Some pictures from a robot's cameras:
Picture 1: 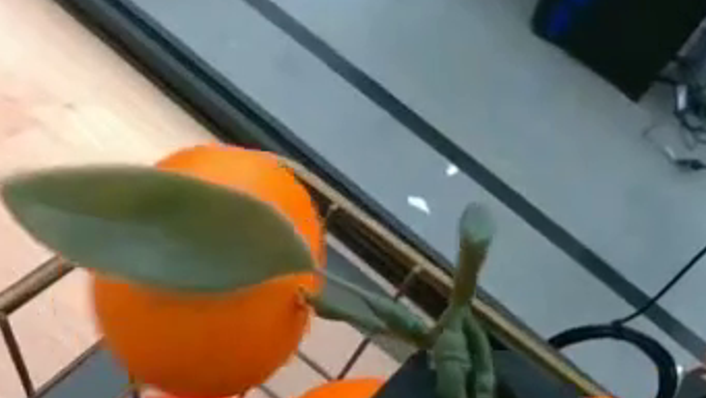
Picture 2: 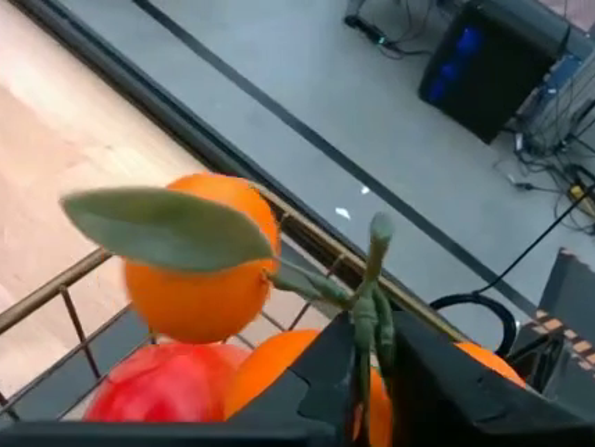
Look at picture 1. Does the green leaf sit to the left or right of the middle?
left
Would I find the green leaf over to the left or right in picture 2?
left
